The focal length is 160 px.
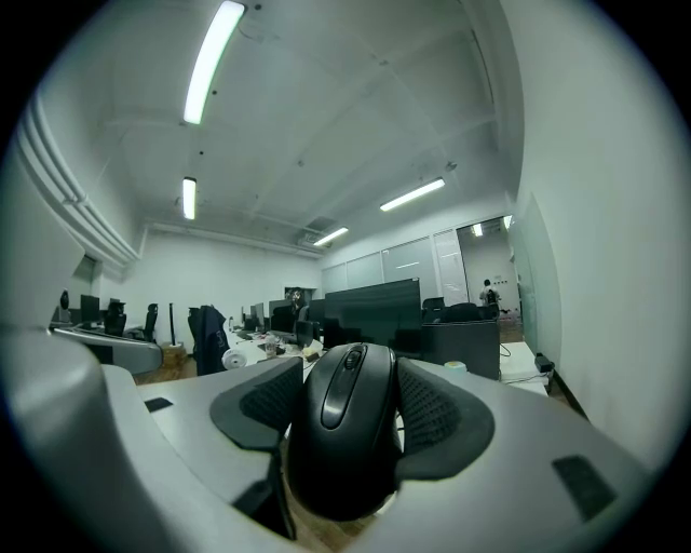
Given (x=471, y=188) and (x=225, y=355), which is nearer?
(x=225, y=355)

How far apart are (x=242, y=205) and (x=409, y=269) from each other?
4695 mm

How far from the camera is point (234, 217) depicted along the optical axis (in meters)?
4.172

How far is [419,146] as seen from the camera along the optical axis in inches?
98.83

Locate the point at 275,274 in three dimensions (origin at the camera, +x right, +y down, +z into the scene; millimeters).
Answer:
(-2472, -139, 5223)

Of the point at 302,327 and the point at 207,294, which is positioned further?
the point at 207,294

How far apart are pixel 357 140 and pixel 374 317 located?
318.3cm

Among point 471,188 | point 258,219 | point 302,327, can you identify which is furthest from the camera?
point 258,219

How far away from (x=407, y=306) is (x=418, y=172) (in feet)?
12.454

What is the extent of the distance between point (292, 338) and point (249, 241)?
13.054 ft

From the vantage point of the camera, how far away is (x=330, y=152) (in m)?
2.710

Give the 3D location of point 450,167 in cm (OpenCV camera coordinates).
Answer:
(166.6, -183.3, 214.8)

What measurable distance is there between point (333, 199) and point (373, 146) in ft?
5.358

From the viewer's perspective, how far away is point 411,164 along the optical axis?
118.94 inches

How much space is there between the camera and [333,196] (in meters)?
3.885

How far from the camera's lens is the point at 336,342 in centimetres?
100.9

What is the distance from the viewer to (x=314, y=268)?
6.341 meters

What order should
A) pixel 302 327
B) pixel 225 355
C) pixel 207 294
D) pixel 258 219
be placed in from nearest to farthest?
pixel 225 355
pixel 302 327
pixel 207 294
pixel 258 219

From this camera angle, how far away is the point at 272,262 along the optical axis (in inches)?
204.37

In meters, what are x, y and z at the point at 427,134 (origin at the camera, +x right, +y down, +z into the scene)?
(1.414, -2.646, 2.256)

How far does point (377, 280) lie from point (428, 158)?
3.166 metres

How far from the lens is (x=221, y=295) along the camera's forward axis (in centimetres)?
400.4

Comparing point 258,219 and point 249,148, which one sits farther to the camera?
point 258,219
